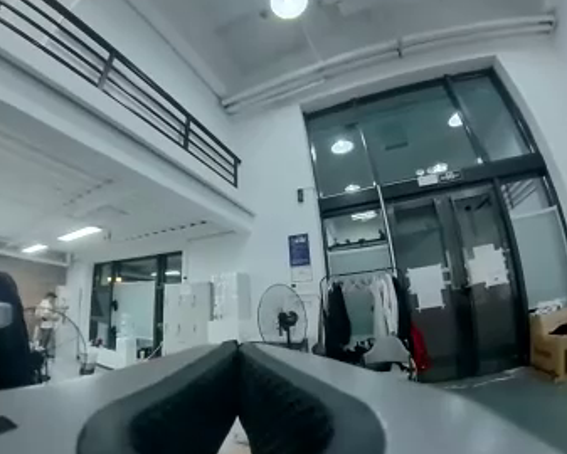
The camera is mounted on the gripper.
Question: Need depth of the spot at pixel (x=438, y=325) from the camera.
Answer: around 3.14 meters

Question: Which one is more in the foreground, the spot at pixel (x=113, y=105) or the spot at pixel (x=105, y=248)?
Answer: the spot at pixel (x=113, y=105)

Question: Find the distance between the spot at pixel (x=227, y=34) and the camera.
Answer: around 3.84 meters

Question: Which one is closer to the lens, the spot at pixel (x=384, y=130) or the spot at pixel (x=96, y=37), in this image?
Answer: the spot at pixel (x=96, y=37)

